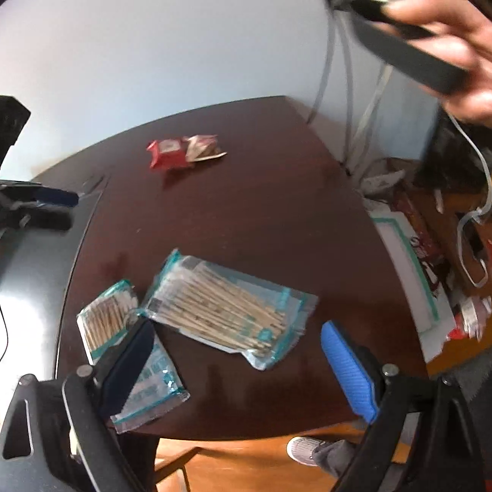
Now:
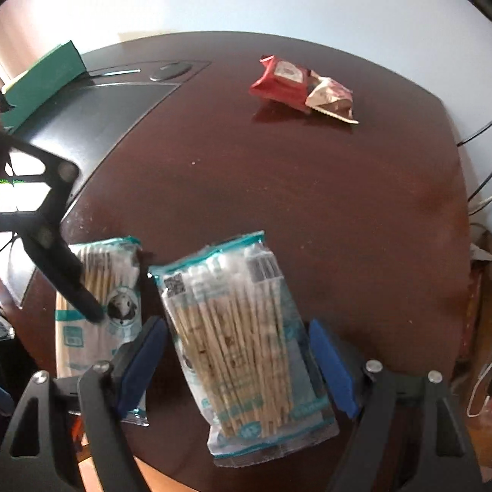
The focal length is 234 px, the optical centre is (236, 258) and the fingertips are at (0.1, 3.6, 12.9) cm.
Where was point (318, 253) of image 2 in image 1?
[236, 245]
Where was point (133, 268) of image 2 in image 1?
[133, 298]
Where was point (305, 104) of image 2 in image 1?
[188, 161]
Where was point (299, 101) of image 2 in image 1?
[183, 161]
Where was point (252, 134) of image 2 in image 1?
[166, 198]
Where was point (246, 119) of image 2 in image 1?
[157, 190]
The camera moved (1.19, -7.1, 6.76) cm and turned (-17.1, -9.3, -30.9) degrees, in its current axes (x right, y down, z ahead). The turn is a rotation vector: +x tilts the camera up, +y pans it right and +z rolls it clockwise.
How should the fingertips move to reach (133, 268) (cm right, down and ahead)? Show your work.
In image 1: (133, 298)
Lens distortion: small
With the camera's turn undone = (133, 298) rotated by (17.1, 9.3, 30.9) degrees = (185, 183)
Disparity in y = 183 - 268 = -85 px
Pixels from centre = 183 - 258 = -75 px
Depth = (focal length * move down - pixels from centre * move ahead) / disparity = (234 * (-7.1) - (-75) * 6.76) / (-85) = (-1661.4 - (-507)) / (-85) = -1154.4 / (-85) = 13.6 cm
Right of the camera ≈ -6.3 cm
Down from the camera ≈ 0.6 cm
Offset = (right, down, depth) - fingertips = (-6.3, 0.6, 13.6) - (0.1, 3.6, 12.9) = (-6.4, -3.0, 0.7) cm
Between the fingers? no
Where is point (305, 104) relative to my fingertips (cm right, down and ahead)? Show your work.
In image 1: (188, 161)
Lens distortion: too large to triangulate
Depth by eye ≈ 17.9 cm
Right of the camera ≈ 6.6 cm
Down from the camera ≈ -14.6 cm
Offset = (right, down, depth) - fingertips = (6.6, -14.6, 17.9) - (0.1, 3.6, 12.9) = (6.5, -18.2, 5.0) cm
Between the fingers? no
